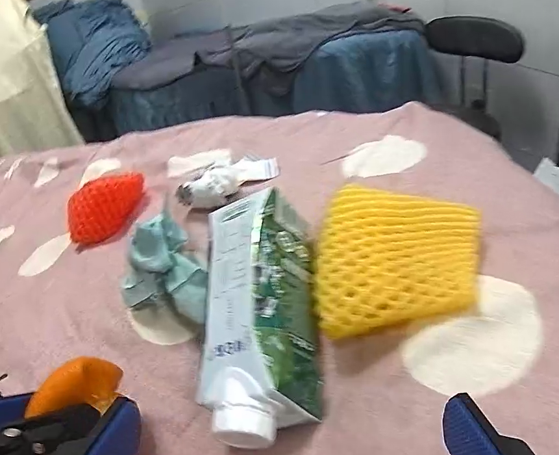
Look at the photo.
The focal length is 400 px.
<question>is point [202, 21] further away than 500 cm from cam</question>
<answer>no</answer>
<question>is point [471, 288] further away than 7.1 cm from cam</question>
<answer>yes</answer>
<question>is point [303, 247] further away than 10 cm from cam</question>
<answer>yes</answer>
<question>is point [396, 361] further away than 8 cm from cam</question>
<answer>yes</answer>
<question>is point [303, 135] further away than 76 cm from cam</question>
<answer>no</answer>
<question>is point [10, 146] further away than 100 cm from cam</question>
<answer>yes</answer>
